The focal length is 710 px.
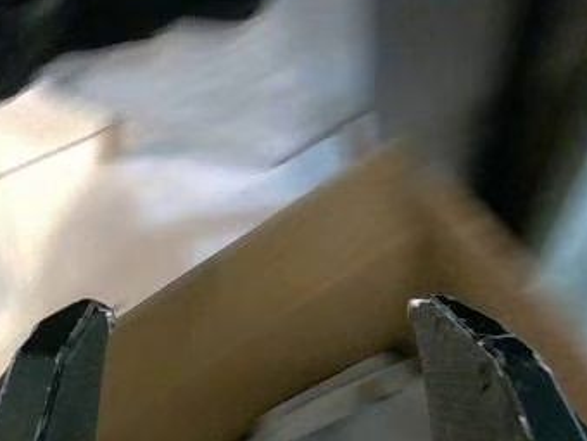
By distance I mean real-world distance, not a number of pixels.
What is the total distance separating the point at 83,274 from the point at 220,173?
217mm

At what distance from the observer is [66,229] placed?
91.2cm

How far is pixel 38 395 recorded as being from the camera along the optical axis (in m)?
0.076

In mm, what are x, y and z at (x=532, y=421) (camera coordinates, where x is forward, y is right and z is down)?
(78, 25, 21)

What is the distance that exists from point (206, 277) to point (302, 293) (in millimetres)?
96

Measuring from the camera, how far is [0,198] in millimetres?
953

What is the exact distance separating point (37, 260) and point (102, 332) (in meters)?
0.851

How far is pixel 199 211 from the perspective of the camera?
35.18 inches

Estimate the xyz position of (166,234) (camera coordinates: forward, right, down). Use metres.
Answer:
(0.884, -0.161, 0.017)

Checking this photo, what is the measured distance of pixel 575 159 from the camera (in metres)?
0.337

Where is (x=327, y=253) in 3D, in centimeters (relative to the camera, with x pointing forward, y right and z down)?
(45.1, 2.0, 2.1)

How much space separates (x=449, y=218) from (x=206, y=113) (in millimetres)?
316

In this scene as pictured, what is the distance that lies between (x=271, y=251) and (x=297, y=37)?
0.223 m

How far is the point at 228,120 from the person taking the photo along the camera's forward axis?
2.204 ft

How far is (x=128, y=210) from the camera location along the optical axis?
2.987ft

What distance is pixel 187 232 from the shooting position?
2.887 ft

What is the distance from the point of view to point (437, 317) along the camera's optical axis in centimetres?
10.8
